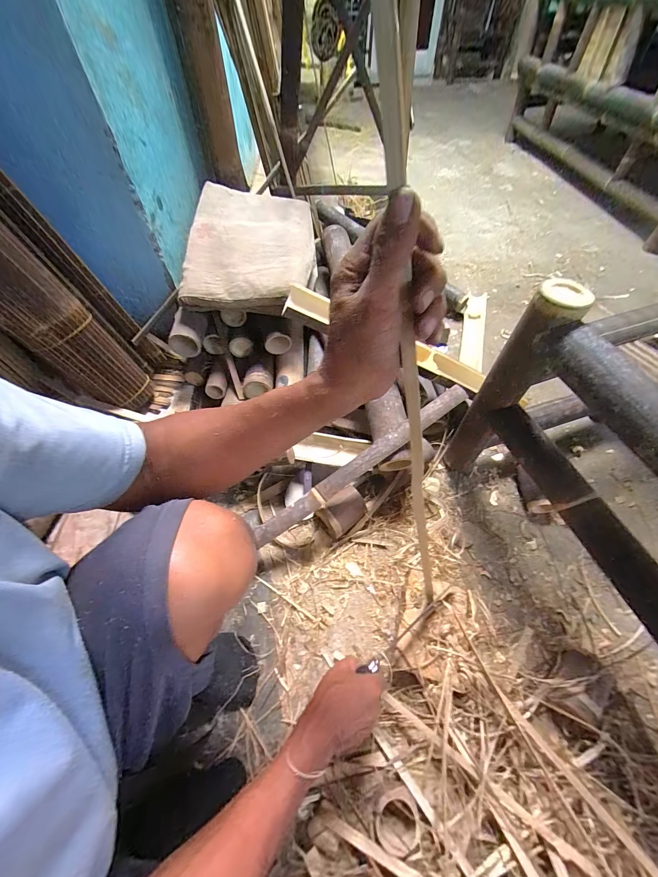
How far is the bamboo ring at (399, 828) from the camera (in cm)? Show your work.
Edges: (396, 785), (401, 859)
True span ≈ 10.3 cm
Span in the image = √((401 - 396)² + (859 - 785)²) = 74 px
Focal length ≈ 320 px
Depth = focal length · true span / span in the image = 320 · 10.3 / 74 = 44.5 cm
